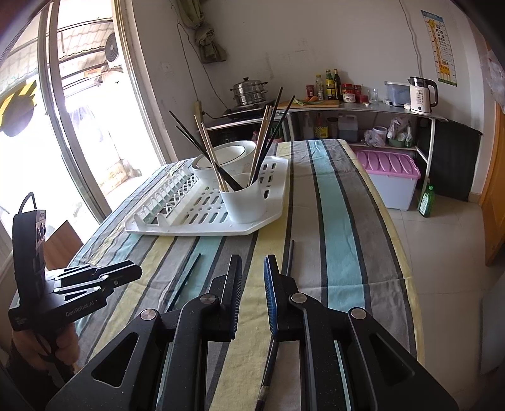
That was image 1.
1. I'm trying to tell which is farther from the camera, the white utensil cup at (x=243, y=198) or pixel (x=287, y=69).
pixel (x=287, y=69)
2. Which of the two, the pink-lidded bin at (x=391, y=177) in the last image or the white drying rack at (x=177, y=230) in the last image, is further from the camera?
the pink-lidded bin
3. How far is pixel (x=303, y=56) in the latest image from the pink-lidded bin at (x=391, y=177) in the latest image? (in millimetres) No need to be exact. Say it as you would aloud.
one thousand one hundred thirty-two millimetres
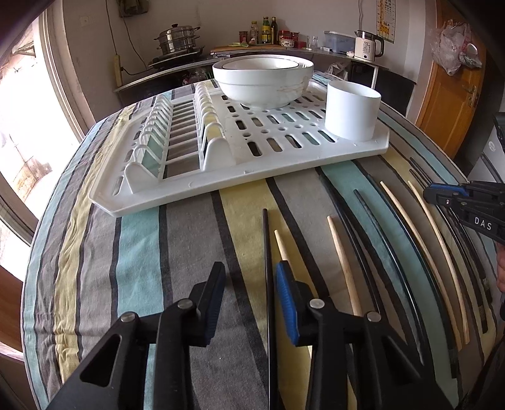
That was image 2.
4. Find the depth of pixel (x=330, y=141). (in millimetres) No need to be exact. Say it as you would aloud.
two hundred millimetres
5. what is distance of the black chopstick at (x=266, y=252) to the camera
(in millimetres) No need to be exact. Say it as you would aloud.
one hundred thirty-four millimetres
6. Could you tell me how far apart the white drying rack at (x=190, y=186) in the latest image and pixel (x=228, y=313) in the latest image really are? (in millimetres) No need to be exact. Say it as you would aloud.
one hundred eight millimetres
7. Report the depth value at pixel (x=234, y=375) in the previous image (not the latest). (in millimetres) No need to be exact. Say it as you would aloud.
one hundred forty-three millimetres
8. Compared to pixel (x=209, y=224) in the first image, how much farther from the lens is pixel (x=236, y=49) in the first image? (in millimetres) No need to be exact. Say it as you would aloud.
nine hundred twenty-five millimetres
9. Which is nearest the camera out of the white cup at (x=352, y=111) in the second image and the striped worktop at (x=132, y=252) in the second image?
the striped worktop
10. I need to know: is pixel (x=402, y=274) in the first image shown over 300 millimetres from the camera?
no
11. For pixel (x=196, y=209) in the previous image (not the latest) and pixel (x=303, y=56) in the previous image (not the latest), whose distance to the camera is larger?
pixel (x=303, y=56) in the previous image (not the latest)
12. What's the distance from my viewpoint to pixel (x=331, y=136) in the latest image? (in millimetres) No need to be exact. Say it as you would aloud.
two hundred five millimetres
